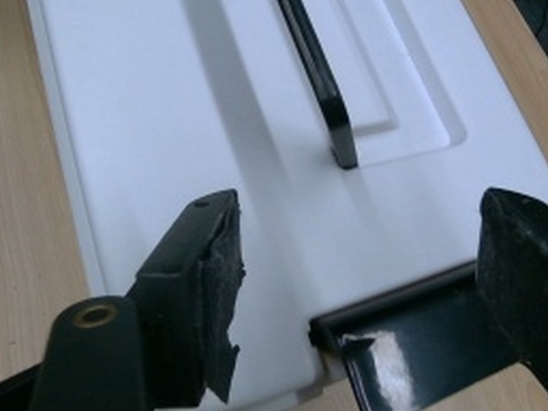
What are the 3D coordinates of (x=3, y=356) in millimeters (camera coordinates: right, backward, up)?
(-139, -257, -78)

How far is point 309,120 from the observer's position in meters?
0.183

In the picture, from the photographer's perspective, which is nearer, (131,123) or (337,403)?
(131,123)

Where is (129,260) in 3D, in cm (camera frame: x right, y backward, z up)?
(-4.4, -14.8, -1.7)

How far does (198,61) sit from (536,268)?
0.146 metres

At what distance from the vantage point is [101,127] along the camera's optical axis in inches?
6.52

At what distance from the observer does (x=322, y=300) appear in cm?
15.9

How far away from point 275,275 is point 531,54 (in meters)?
0.400

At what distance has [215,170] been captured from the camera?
16.9cm

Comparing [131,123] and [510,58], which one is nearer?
[131,123]

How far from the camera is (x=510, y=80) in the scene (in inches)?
15.90

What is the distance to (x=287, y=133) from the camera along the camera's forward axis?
17.9cm

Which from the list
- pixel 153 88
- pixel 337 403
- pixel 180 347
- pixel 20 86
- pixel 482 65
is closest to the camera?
pixel 180 347

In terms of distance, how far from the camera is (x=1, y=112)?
30.4 cm

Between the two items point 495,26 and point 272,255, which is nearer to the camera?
point 272,255

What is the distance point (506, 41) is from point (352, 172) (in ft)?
1.121

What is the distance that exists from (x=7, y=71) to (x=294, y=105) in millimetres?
227

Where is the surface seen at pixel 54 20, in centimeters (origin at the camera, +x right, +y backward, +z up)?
(-7.9, -17.4, 6.7)

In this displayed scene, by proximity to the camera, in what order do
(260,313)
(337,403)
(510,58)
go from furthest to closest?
(510,58)
(337,403)
(260,313)

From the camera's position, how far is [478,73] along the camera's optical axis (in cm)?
20.7

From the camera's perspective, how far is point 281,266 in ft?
0.529

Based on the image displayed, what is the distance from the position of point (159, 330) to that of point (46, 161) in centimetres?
26.1
